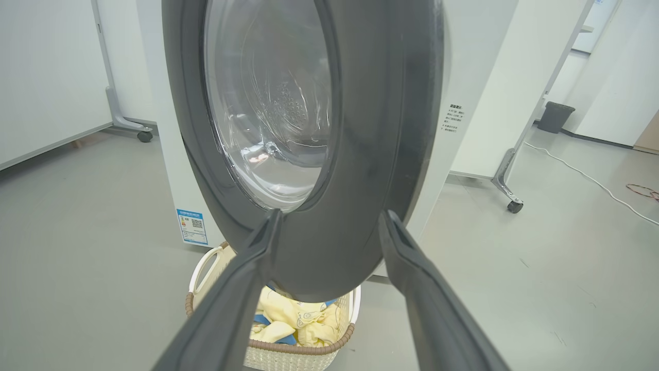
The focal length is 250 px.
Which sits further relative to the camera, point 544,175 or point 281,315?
point 544,175

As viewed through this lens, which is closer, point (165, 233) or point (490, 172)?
point (165, 233)

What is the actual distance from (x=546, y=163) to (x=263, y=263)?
227.1 centimetres

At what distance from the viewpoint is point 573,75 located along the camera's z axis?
2750 mm

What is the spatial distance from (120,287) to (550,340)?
103.2 centimetres

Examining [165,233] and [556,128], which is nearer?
[165,233]

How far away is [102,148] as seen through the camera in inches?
43.76

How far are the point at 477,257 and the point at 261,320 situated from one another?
2.285ft

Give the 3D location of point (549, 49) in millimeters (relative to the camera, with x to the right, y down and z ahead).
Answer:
(868, -519, 945)

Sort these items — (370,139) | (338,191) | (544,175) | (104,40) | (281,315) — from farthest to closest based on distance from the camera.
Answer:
(544,175) → (104,40) → (281,315) → (338,191) → (370,139)

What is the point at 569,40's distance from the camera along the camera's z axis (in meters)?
0.924

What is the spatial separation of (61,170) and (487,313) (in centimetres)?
151.7

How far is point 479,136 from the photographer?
1131mm

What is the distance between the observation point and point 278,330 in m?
0.437

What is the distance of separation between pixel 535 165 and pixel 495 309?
1465 mm

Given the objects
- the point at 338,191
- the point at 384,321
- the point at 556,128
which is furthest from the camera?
the point at 556,128

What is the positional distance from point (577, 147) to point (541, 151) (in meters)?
0.663

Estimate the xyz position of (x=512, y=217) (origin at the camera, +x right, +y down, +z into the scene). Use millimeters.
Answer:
(780, 153, 1057)

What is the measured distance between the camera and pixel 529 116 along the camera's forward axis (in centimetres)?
107.8

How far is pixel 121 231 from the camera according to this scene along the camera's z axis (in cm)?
70.6

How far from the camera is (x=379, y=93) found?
139mm

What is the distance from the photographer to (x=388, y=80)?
133mm

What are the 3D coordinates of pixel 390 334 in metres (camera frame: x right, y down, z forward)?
(0.138, 0.340, 0.558)
